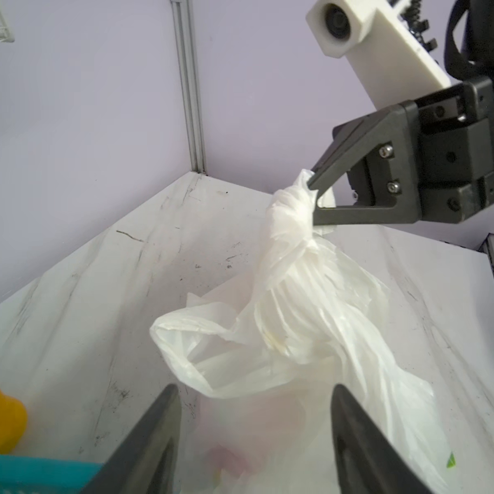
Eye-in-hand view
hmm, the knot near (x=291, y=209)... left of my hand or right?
Right, that's it.
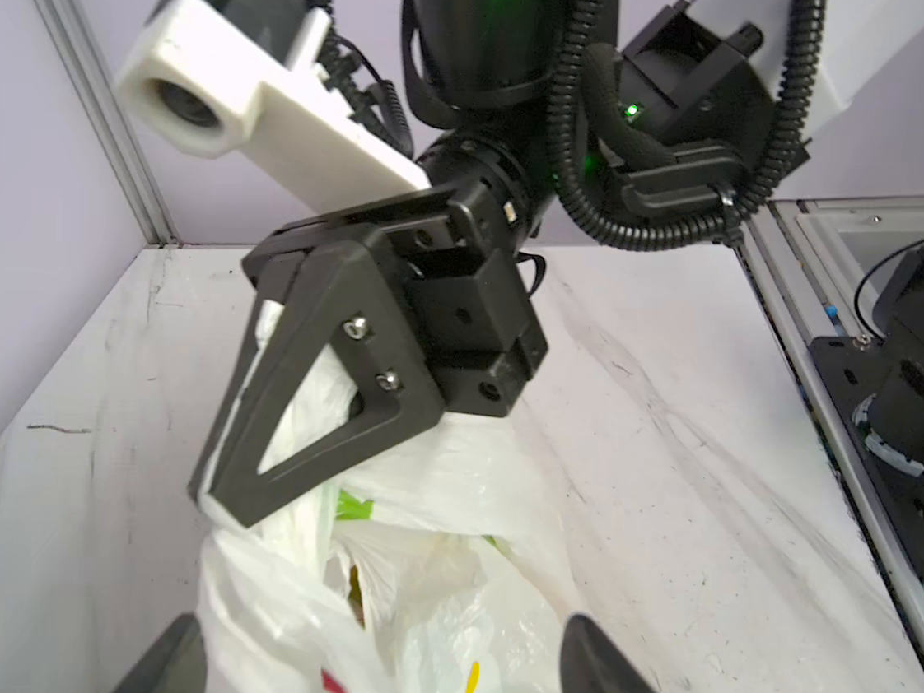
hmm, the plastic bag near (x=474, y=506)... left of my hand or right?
Right, that's it.
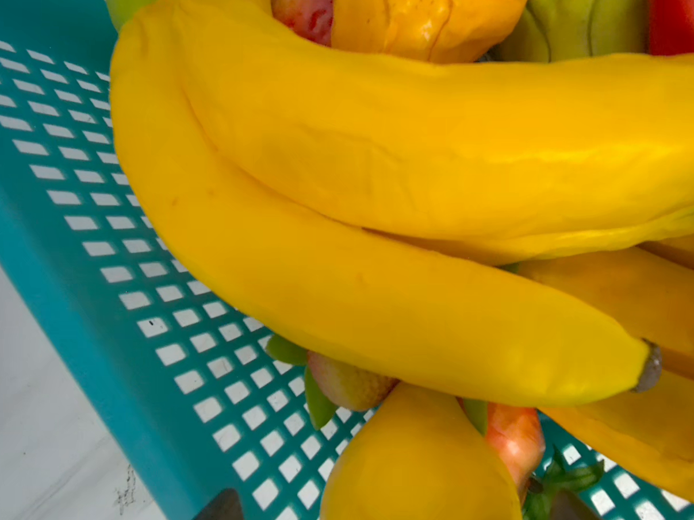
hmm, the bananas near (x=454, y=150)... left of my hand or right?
Right, that's it.
